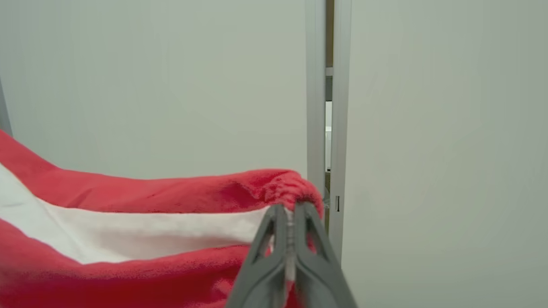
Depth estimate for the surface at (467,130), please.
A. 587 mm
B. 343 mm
A
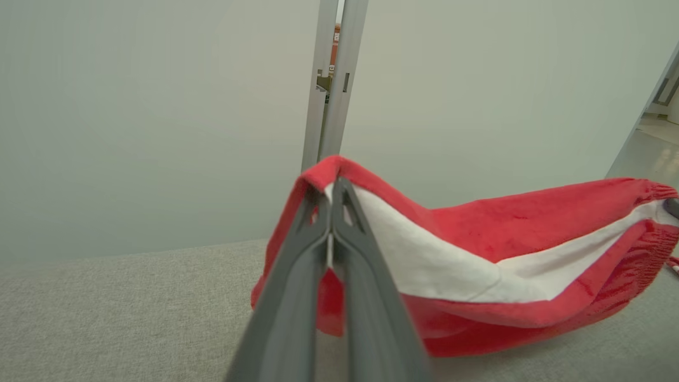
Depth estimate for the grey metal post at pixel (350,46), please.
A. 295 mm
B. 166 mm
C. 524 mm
C
